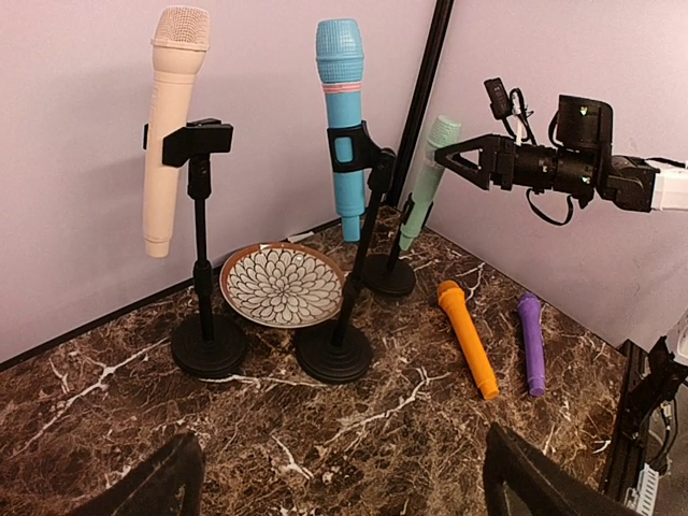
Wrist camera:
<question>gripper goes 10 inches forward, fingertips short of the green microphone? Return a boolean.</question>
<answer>true</answer>
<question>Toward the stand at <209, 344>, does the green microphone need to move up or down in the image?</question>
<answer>down</answer>
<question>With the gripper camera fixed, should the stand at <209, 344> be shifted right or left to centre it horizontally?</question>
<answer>right</answer>
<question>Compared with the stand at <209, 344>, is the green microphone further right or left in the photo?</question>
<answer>right</answer>
